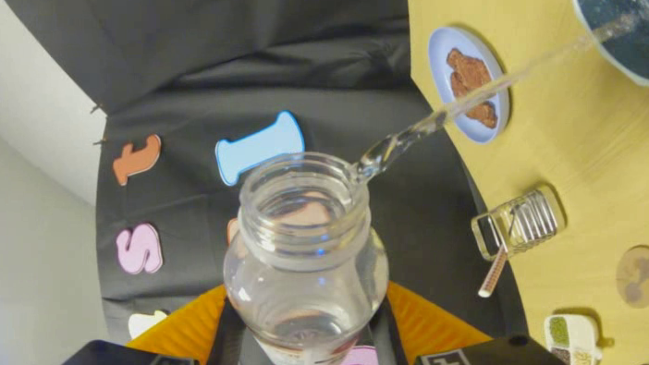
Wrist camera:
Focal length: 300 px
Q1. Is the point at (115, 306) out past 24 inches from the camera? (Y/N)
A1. Y

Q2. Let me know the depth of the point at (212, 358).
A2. It's 3.1 inches away.

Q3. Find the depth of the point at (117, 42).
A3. About 35.3 inches from the camera.

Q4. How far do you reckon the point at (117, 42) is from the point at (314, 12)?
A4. Roughly 32.1 inches.

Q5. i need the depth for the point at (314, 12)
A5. Around 36.2 inches.

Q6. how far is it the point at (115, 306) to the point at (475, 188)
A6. They're about 47.3 inches apart.

